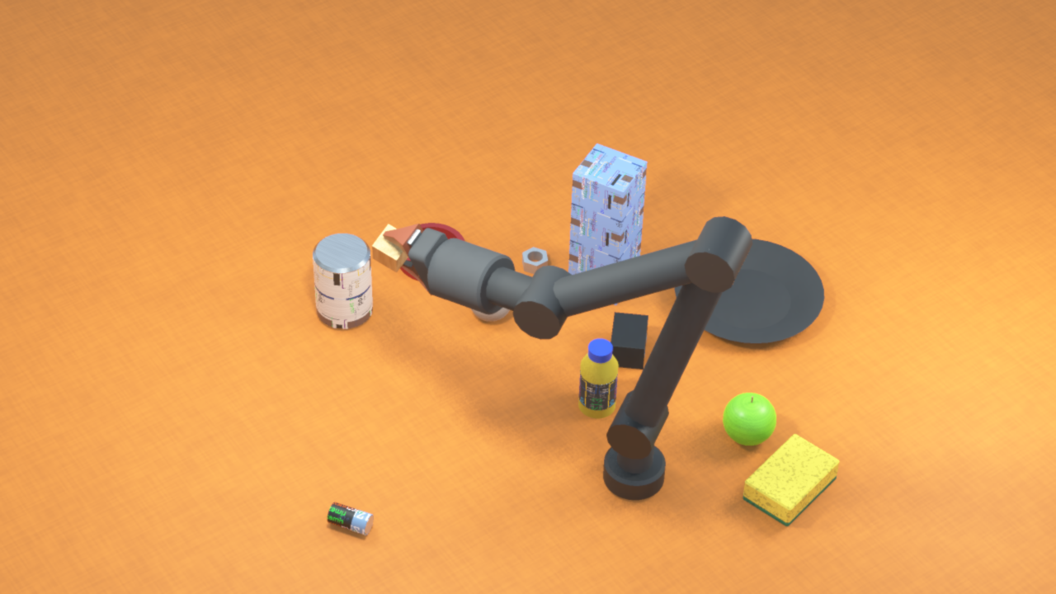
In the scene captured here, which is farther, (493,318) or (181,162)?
(181,162)

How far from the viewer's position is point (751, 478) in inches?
108.30

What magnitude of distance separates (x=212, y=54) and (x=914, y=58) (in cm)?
104.5

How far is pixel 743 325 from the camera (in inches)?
117.24

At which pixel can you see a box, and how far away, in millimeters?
(629,339), 2906 millimeters

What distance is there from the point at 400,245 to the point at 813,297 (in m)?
0.648

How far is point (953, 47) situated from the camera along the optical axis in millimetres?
3411

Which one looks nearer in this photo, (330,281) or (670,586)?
(670,586)

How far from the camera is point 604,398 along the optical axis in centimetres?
283.6

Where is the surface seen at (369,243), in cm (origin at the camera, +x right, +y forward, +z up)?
(-21.5, 308.1, 7.2)

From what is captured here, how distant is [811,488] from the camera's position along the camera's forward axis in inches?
107.96

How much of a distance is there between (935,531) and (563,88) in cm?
93.8

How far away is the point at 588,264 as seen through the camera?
2.980 meters

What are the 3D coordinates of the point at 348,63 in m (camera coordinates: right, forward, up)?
(-0.265, 3.355, 0.344)

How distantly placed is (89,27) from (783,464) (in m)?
1.309

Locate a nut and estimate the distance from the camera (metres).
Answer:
[532,256], 3.059 metres

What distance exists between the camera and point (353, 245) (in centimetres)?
291.8

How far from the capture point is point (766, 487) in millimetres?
2740

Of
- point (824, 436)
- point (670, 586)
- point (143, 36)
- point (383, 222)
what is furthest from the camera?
point (143, 36)
